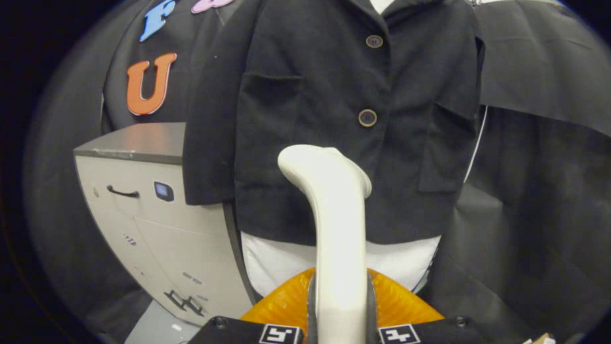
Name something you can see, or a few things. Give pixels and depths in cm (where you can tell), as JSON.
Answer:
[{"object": "garment steamer", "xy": [333, 222], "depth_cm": 11.9}, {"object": "grey-white cabinet", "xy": [147, 209]}, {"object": "black jacket", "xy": [339, 82], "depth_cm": 23.9}, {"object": "white garment", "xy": [276, 262], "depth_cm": 29.6}]

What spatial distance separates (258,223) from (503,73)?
918 millimetres

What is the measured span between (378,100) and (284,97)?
0.377 feet

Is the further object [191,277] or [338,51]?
[191,277]

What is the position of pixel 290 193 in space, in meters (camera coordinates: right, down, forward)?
(-0.020, 0.030, 0.269)

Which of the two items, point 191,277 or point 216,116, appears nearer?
point 216,116

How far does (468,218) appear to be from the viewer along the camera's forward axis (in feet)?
2.353

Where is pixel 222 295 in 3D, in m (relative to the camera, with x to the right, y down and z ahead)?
(-0.230, 0.345, 0.420)

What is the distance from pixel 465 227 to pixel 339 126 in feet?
2.912

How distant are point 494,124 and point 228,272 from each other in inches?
42.50

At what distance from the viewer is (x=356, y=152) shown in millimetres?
255

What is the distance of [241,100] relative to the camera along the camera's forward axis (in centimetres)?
24.5

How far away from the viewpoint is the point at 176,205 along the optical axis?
32.1cm

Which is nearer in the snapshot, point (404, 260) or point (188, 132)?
point (188, 132)

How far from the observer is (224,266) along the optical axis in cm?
38.0

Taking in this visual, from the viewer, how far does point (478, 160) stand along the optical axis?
2.294 ft

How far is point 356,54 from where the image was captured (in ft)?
0.757

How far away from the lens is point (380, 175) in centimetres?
27.1
